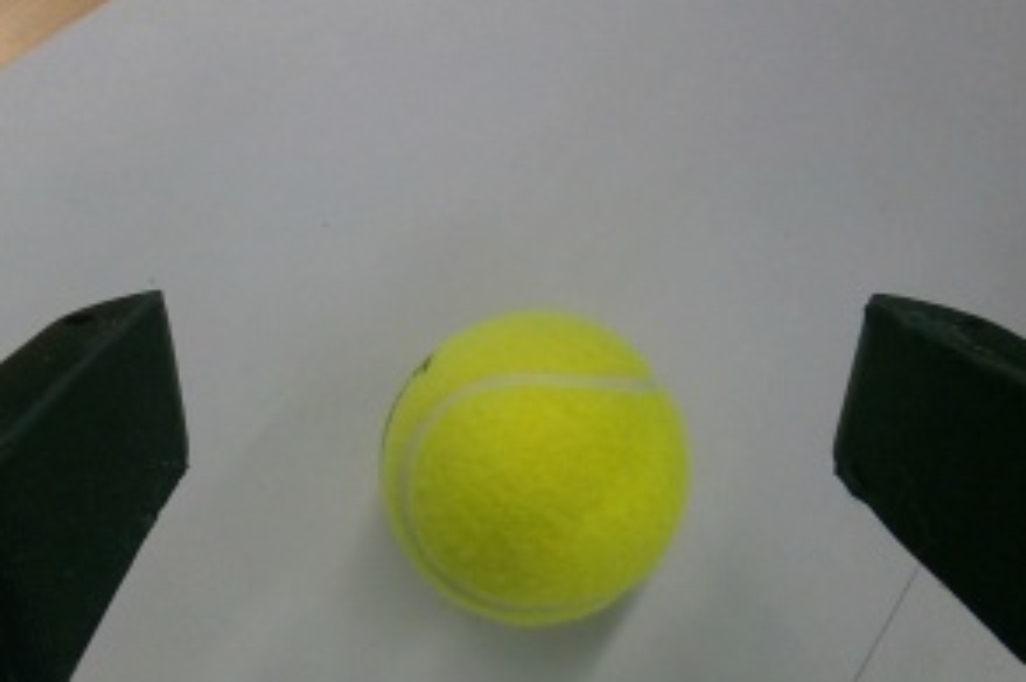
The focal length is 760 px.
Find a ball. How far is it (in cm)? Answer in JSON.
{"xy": [534, 463], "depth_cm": 13.7}
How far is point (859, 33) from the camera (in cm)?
28.3
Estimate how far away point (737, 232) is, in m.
0.241
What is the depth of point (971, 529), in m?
0.077
